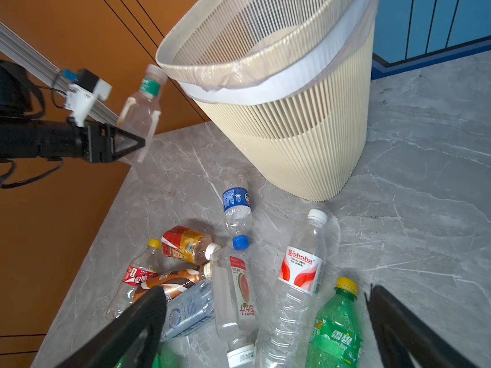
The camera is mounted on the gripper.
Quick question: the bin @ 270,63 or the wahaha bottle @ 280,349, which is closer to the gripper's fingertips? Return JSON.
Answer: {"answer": "bin"}
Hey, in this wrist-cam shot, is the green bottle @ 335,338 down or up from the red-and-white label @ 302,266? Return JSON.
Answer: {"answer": "down"}
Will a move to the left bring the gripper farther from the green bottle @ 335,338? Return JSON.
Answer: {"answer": true}
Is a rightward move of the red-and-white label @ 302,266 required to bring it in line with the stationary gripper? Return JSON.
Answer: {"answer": false}
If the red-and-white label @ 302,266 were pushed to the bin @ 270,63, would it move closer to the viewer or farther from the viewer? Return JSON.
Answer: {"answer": "closer"}
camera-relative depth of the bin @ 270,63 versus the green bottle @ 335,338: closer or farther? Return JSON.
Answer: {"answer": "closer"}
